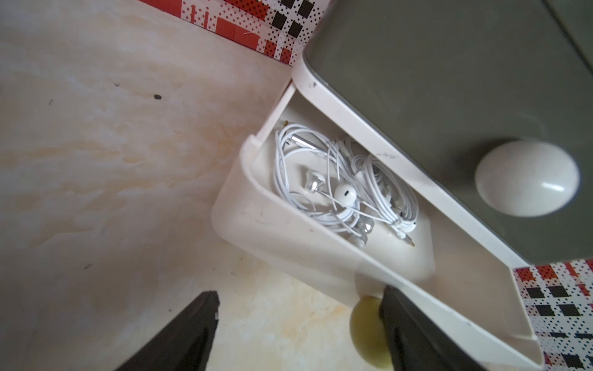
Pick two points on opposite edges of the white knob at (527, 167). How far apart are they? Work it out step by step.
Physical span ≈ 2.8 cm
Edge pixels: (527, 141), (527, 216)
Apparent span = 216 − 141 = 75 px
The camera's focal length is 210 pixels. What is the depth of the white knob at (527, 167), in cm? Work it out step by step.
Depth = focal length × physical span / apparent span = 210 × 2.8 / 75 = 7.8 cm
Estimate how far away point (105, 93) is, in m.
0.186
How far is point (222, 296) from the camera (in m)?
0.166
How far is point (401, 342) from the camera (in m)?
0.081
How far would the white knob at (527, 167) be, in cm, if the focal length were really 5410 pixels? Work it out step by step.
Depth = focal length × physical span / apparent span = 5410 × 2.8 / 75 = 202.0 cm
